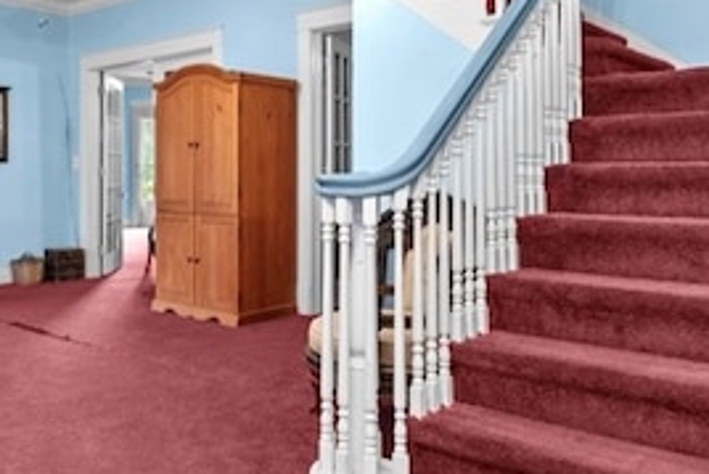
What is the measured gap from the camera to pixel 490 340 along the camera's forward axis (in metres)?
2.43

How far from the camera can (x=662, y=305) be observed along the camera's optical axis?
228cm

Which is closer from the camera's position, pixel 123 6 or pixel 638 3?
pixel 638 3

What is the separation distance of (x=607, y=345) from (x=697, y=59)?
254cm

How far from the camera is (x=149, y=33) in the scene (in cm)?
647

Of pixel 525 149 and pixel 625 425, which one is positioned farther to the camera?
pixel 525 149

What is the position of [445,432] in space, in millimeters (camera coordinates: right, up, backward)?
(232, -530, -2171)

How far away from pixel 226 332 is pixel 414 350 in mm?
2864

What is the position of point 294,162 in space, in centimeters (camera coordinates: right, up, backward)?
(-47, 56, -565)

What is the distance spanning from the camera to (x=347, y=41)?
5.82 metres

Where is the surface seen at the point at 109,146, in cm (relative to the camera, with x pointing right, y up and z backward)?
(-250, 91, -743)

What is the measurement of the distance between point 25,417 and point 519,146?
2243 millimetres

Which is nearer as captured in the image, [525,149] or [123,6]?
[525,149]

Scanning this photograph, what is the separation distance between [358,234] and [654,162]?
1.43 meters

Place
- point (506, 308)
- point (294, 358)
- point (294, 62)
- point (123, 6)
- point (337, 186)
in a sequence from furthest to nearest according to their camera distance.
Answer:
point (123, 6), point (294, 62), point (294, 358), point (506, 308), point (337, 186)

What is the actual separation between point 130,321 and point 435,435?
346cm

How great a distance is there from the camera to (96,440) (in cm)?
284

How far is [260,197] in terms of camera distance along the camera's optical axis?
538cm

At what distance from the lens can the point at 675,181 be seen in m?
2.77

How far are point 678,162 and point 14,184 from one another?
571 centimetres

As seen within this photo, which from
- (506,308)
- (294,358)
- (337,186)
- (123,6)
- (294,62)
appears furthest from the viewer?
(123,6)

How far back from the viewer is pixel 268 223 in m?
5.46

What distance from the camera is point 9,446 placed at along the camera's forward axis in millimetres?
2741
